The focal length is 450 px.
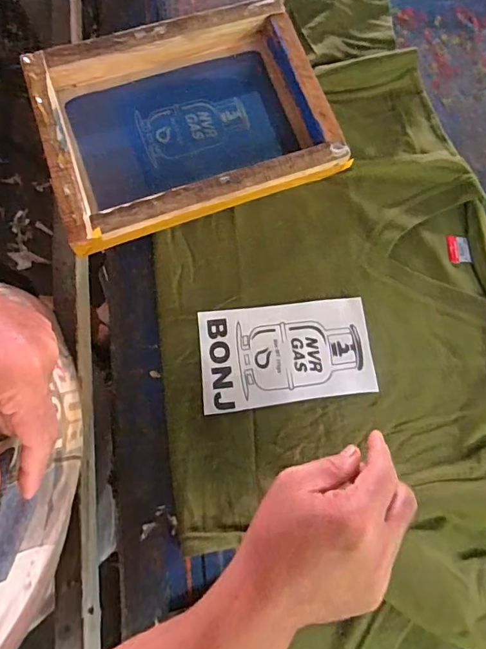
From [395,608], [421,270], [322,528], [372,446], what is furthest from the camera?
[421,270]

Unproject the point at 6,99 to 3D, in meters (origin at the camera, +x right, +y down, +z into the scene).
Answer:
(-0.792, -0.758, 1.359)

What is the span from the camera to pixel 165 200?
430 mm

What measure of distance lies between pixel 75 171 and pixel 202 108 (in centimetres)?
17.1

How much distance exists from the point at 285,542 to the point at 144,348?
9.05 inches

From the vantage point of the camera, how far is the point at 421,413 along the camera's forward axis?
0.482 meters

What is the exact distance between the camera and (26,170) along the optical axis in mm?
1405

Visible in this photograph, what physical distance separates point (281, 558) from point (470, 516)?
0.226 metres

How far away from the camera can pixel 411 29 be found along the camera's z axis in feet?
1.754

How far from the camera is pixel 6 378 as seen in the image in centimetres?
27.3

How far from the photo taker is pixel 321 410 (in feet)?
1.570

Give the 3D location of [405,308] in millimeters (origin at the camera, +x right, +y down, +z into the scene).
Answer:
(171, -25, 493)

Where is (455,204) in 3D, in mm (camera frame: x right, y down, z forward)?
(237, -141, 503)

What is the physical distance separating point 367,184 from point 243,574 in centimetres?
38.5

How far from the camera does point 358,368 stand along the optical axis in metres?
0.483

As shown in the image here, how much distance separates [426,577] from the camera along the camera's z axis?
44.9 centimetres

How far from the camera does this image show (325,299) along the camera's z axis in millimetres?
489

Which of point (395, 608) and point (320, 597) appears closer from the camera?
point (320, 597)

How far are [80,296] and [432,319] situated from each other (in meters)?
0.370

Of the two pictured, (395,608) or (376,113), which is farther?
(376,113)

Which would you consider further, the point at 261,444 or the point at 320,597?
the point at 261,444

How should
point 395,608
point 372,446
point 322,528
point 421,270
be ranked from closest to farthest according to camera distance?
point 322,528 < point 372,446 < point 395,608 < point 421,270
